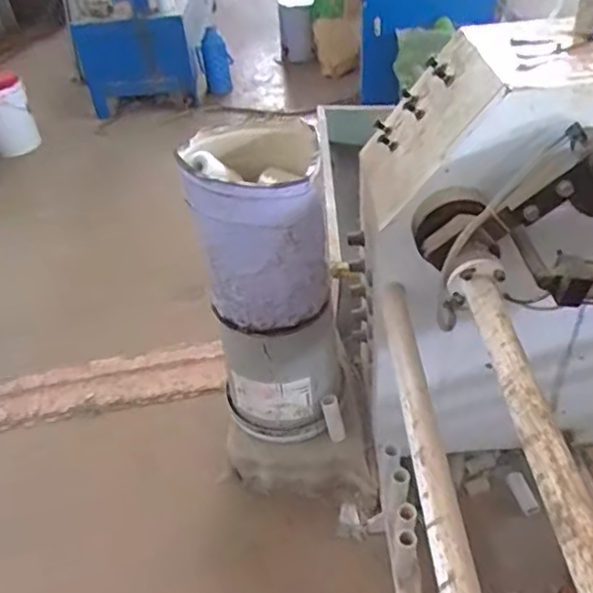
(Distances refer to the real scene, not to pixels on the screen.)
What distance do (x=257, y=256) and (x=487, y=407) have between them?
69.9 centimetres

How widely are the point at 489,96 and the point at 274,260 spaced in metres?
0.489

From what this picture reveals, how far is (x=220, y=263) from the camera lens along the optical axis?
4.089 feet

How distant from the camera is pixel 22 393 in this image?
2.101 m

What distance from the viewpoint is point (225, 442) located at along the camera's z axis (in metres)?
1.696

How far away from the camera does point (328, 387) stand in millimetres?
1514

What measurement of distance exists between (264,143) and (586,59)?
63.9 cm

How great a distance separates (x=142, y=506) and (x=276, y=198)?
122.8 centimetres

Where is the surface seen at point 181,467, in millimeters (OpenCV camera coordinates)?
(-348, 518, 1824)

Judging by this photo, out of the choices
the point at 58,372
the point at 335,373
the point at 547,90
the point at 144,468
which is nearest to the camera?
the point at 547,90

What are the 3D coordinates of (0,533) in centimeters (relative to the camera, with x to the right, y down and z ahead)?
(-95.3, 76.5, 193.6)

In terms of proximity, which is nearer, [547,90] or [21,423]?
[547,90]

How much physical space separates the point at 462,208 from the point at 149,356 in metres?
1.425

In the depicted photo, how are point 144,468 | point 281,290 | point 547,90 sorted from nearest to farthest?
point 547,90, point 281,290, point 144,468

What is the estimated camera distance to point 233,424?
1658 millimetres

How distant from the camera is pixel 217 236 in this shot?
120.2 cm

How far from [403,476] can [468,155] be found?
2.389 ft

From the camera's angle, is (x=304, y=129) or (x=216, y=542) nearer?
(x=304, y=129)

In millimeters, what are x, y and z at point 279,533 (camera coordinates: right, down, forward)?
(-46, 647, 1640)

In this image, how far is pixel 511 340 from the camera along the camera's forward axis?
0.838 metres

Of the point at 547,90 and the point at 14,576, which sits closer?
the point at 547,90

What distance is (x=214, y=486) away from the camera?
1760mm

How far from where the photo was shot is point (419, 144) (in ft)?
3.885
